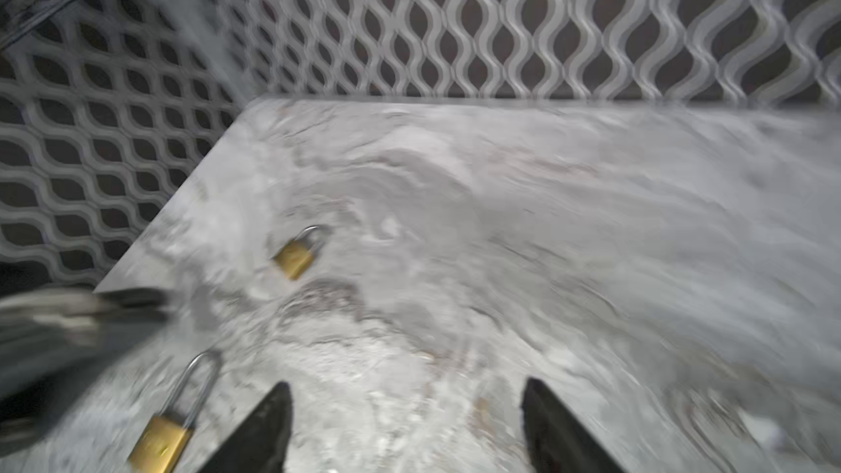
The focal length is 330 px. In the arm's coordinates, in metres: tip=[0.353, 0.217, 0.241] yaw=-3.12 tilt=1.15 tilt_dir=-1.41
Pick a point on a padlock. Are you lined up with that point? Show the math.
Padlock: at (162, 442)
Spot straight below the gripper: (488, 454)
Gap right in the image ≈ -0.334 m
Gap up in the image ≈ 0.016 m
Image right, in the arm's axes = (cos(yaw), sin(yaw)) = (cos(-3.12), sin(-3.12)) = (-1.000, -0.022)
Image up, in the arm's axes = (-sin(yaw), cos(yaw)) = (0.022, -1.000)
Move = gap right × image right + gap up × image up = -0.334 × (-1.000, -0.022) + 0.016 × (0.022, -1.000) = (0.334, -0.009) m
Goal = tip + move = (0.353, 0.217) + (0.334, -0.009) = (0.687, 0.208) m
Length of the move = √(0.334² + (-0.009)²) = 0.334 m
Lined up (within 0.02 m)? 0.334 ≥ 0.02, so no
